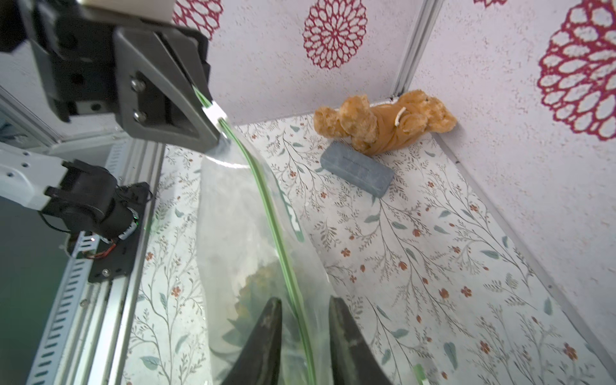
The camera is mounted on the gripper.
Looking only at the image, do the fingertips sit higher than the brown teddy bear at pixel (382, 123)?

No.

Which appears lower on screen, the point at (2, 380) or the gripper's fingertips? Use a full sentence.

In the image, the point at (2, 380) appears lower than the gripper's fingertips.

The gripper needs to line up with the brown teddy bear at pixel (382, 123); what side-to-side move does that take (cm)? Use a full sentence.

Taken left-right from the claw, the brown teddy bear at pixel (382, 123) is located 16.2 centimetres right.

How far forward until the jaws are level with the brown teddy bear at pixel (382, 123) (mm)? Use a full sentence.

Along the gripper's pointing direction, the brown teddy bear at pixel (382, 123) lies ahead of the fingertips by 411 millimetres.

